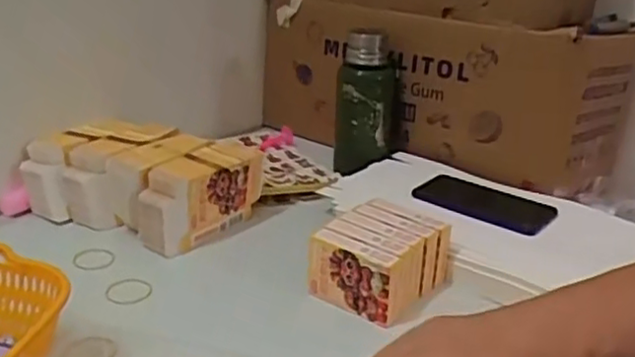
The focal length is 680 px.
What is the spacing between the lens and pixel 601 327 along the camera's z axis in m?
0.297

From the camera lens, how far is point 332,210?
32.88 inches

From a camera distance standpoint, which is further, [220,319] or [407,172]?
[407,172]

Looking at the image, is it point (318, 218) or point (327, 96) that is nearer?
point (318, 218)

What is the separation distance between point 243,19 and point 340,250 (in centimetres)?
60.8

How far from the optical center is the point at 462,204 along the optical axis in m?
0.821

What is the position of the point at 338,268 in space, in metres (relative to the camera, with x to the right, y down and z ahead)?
(0.020, 0.085, 0.635)

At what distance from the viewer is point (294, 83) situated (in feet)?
3.691

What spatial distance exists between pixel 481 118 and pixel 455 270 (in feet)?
1.214

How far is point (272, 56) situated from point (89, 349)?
26.45 inches

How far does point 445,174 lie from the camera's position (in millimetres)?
906

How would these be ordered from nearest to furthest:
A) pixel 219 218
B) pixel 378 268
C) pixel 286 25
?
pixel 378 268 → pixel 219 218 → pixel 286 25

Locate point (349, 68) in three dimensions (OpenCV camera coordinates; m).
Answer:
(0.045, -0.153, 0.940)

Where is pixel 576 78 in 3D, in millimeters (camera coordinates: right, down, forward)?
(378, -146, 986)

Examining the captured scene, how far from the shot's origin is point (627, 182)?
1.154m

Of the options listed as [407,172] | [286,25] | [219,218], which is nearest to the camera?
[219,218]

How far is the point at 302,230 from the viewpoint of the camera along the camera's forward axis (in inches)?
33.18

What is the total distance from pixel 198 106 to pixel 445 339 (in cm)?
101.4

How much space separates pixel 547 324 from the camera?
0.299 m

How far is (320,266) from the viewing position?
2.147ft

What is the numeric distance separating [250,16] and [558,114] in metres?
0.521

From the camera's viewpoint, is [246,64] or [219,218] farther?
[246,64]

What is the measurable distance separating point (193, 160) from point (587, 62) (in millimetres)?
573
